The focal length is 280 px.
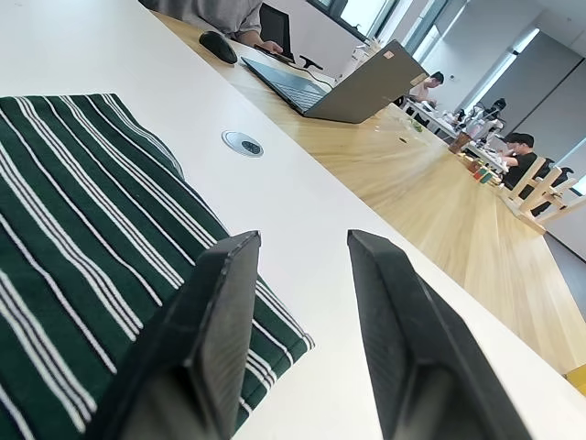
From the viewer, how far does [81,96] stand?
0.900 feet

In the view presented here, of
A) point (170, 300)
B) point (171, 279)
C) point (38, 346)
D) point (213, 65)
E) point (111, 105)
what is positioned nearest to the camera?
point (170, 300)

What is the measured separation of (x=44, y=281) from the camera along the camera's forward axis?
148 millimetres

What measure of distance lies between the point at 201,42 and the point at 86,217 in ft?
2.029

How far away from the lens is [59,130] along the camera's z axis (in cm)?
22.7

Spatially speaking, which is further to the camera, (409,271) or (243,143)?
(243,143)

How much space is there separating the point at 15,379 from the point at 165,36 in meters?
0.594

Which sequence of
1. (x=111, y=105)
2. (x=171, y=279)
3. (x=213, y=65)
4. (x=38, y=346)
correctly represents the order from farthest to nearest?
(x=213, y=65), (x=111, y=105), (x=171, y=279), (x=38, y=346)

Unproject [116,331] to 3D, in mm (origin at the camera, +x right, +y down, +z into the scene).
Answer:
(-95, 52, 148)

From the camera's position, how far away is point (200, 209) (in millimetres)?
239

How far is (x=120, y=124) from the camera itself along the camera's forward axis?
10.77 inches

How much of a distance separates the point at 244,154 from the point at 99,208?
0.203 metres

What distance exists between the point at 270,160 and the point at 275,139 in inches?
2.73

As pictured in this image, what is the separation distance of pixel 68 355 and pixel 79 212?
0.096 metres

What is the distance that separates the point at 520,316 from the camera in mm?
417

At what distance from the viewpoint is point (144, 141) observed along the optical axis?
26.9 cm

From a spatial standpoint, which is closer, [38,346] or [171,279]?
[38,346]

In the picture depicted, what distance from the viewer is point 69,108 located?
253mm

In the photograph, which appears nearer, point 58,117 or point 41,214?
point 41,214

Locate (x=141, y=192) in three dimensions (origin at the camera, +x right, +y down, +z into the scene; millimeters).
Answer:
(-124, -33, 223)

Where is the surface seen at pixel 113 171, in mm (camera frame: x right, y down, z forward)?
(-147, -50, 224)

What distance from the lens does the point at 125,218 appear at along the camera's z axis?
0.654 feet

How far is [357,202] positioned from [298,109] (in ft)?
0.974
